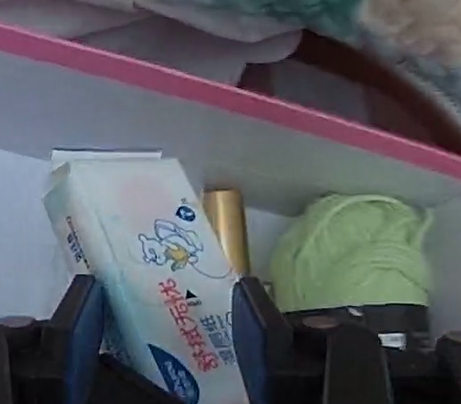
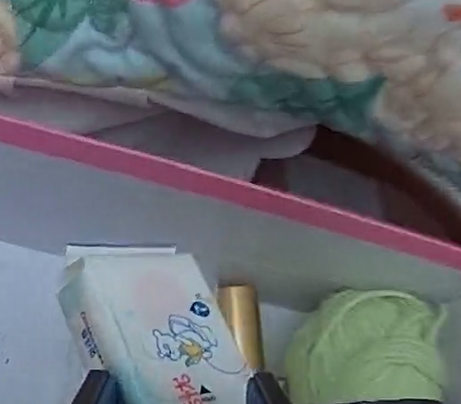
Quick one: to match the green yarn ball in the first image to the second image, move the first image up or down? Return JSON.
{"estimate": "down"}

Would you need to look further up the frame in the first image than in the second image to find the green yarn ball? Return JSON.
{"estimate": "yes"}

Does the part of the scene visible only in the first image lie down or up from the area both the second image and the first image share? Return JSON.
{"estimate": "down"}

